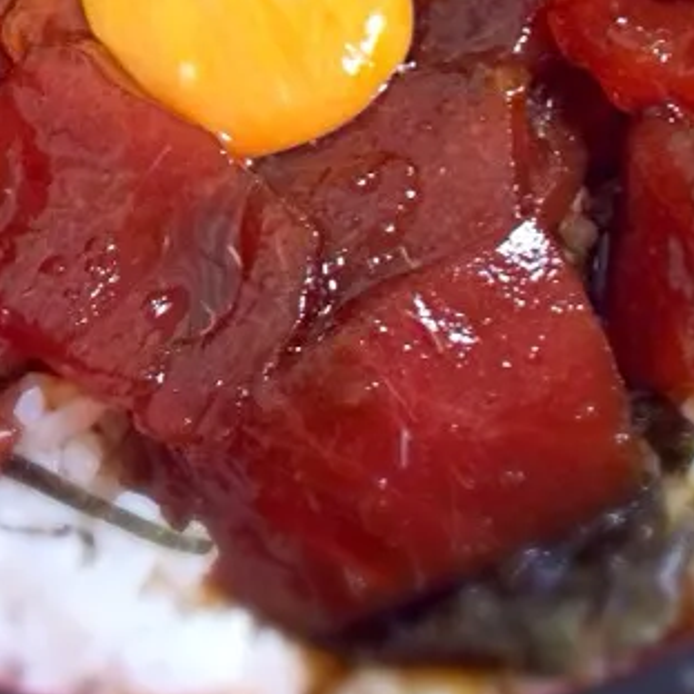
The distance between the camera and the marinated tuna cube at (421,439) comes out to 23.2 centimetres.
